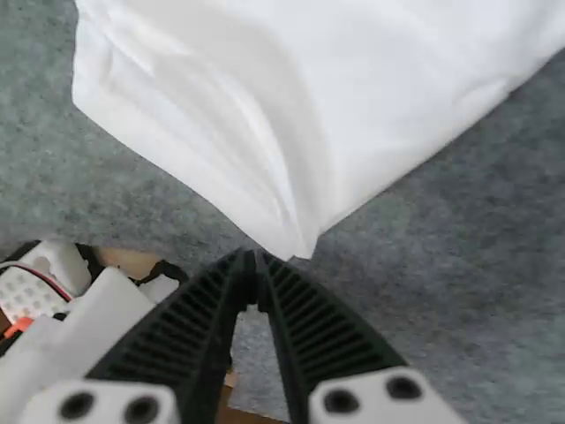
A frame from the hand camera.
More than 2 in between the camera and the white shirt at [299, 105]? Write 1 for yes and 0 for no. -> 1
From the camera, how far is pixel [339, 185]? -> roughly 0.156 m
